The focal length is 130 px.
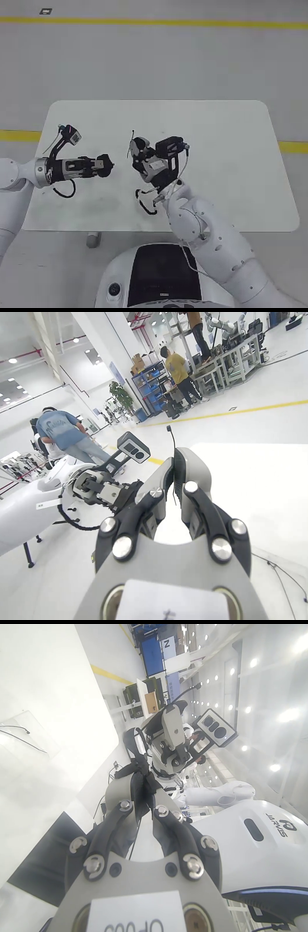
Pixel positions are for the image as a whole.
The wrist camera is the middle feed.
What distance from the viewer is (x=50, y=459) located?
104.66 inches

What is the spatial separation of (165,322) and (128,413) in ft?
10.547

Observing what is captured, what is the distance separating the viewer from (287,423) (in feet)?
4.185

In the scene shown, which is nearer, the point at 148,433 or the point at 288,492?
the point at 288,492

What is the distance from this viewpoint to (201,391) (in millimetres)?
3573

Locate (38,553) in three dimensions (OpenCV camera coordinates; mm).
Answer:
(-1661, 1266, 2317)

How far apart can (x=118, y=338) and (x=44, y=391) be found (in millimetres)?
4135

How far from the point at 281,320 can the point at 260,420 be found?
19.521 feet

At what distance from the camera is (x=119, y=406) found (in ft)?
19.639

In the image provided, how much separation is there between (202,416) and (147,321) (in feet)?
19.443

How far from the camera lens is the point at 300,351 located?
2.295m

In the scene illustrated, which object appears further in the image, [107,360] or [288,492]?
[107,360]

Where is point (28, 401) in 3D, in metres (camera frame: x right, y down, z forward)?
(-5.021, -2.668, 5.977)

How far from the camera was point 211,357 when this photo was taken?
301.7cm

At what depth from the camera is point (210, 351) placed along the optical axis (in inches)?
118.25

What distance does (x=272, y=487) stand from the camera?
32.5 centimetres

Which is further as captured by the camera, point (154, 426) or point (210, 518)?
point (154, 426)
